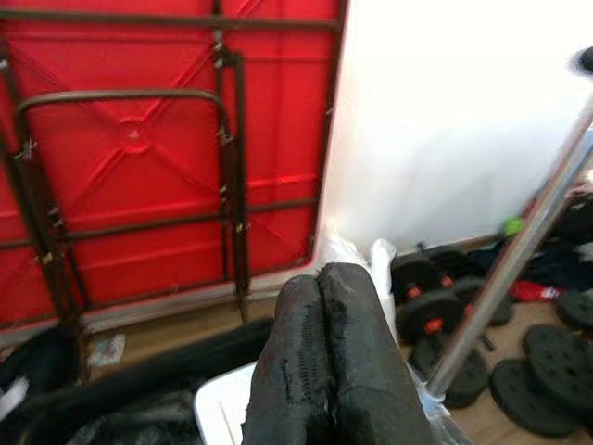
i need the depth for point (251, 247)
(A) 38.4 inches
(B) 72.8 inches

A

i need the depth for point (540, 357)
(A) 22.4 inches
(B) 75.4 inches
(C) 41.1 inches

C

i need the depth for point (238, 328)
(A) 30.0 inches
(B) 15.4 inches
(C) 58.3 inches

A

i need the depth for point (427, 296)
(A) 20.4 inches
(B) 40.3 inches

B

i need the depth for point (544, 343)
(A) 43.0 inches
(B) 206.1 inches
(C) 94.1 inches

A

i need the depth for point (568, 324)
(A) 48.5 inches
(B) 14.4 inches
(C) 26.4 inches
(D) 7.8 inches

A

